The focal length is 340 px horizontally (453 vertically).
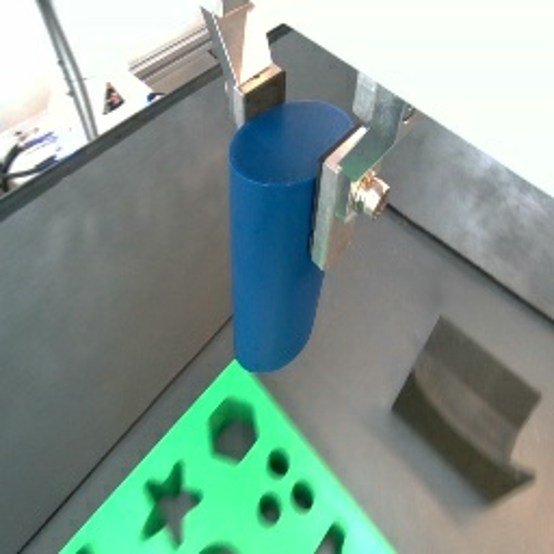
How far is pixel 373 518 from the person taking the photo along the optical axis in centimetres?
34.7

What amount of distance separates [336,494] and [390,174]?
0.394 metres

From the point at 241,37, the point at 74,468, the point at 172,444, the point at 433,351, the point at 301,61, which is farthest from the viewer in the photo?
the point at 301,61

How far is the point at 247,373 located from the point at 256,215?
0.263 meters

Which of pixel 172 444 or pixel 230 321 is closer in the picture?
pixel 172 444

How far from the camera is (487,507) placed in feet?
1.151

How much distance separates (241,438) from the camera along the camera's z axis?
38.3cm

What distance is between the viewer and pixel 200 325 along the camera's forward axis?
433 mm

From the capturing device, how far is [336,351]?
43.7 centimetres

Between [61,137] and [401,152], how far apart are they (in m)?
0.537

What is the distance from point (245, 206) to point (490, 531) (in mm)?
381

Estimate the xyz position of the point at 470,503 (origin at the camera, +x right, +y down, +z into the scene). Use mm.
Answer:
(211, 177, 353)

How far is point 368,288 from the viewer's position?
1.589 ft

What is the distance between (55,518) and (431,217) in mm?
565

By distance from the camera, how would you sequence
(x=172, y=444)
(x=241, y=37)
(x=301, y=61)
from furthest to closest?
1. (x=301, y=61)
2. (x=172, y=444)
3. (x=241, y=37)

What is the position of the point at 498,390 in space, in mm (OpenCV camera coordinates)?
(265, 97, 389)

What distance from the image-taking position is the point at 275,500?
0.318 m

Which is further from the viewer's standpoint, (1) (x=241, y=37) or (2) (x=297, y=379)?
(2) (x=297, y=379)

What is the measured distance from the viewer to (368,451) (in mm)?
378

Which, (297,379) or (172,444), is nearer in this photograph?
(172,444)

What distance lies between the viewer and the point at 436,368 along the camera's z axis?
418 mm

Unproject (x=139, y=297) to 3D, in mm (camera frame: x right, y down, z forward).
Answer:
(-151, 16, 391)

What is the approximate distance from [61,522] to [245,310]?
32.6 centimetres
